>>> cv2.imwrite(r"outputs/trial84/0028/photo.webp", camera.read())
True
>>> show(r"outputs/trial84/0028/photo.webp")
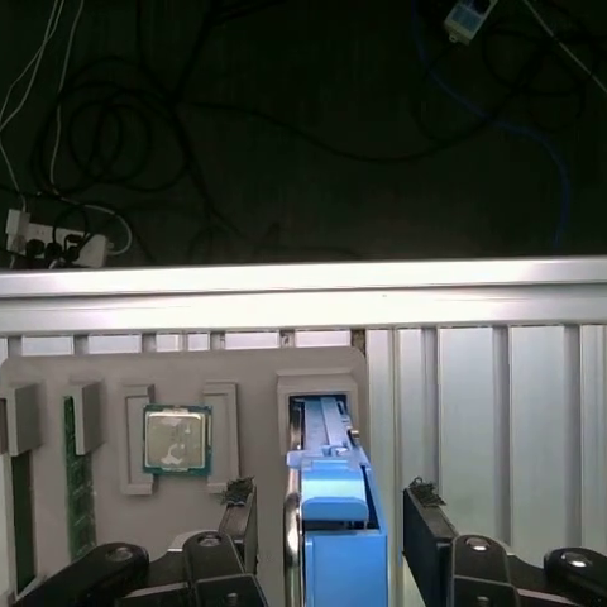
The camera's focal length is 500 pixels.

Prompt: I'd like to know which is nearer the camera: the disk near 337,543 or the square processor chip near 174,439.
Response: The disk.

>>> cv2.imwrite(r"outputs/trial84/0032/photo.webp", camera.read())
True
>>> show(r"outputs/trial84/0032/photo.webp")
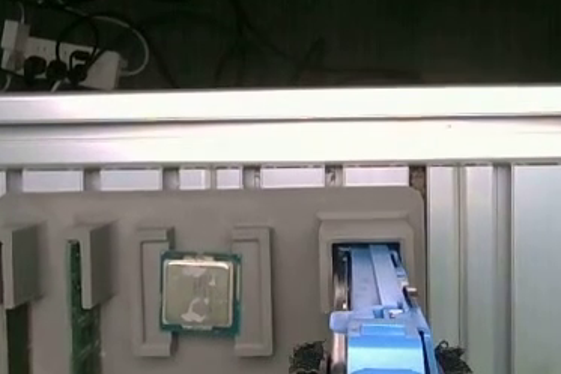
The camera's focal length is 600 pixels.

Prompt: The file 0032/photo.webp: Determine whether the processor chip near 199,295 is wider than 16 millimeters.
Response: yes

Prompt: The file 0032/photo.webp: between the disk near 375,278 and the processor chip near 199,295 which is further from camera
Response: the processor chip

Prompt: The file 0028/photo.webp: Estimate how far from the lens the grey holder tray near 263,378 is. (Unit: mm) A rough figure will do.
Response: Around 276 millimeters.

